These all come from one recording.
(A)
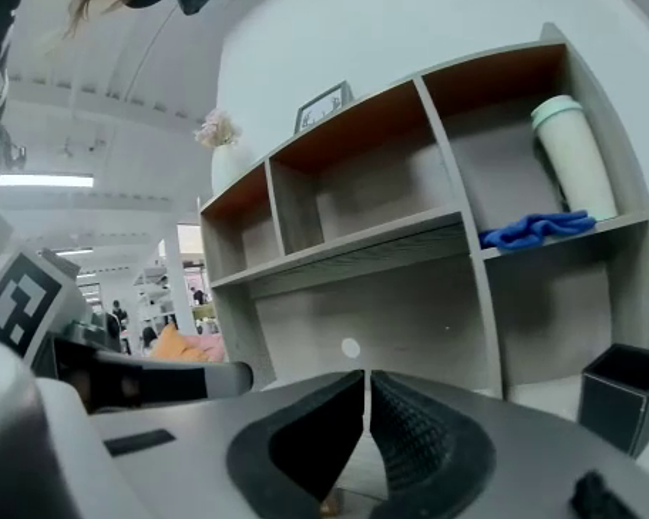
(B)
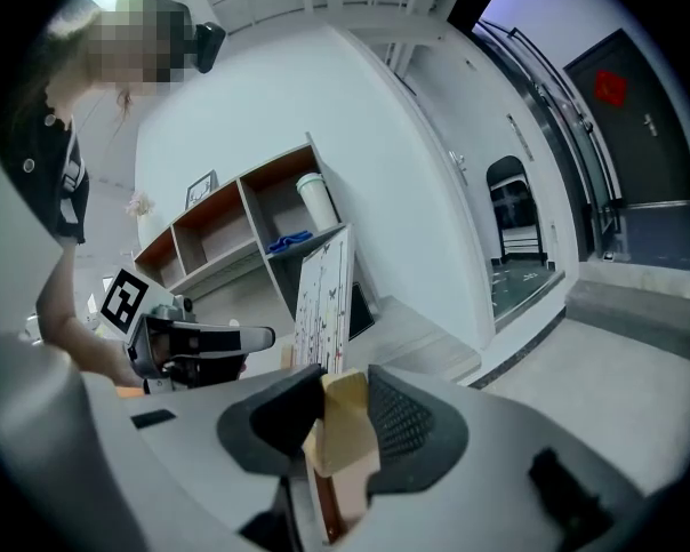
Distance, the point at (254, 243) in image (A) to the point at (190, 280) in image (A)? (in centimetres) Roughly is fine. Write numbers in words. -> Three hundred eighty-nine centimetres
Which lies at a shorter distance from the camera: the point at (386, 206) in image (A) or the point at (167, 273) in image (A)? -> The point at (386, 206) in image (A)
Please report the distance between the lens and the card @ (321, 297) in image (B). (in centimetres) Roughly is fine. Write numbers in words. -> Thirteen centimetres
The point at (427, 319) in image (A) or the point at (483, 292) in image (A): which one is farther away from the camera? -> The point at (427, 319) in image (A)
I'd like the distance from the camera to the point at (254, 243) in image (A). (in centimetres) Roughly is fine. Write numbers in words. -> Sixty-five centimetres
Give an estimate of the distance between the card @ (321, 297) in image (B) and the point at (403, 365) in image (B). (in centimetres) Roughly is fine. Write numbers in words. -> Nineteen centimetres
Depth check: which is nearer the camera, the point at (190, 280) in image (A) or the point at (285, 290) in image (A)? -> The point at (285, 290) in image (A)
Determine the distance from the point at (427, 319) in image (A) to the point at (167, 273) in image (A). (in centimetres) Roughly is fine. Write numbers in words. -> Four hundred thirty centimetres
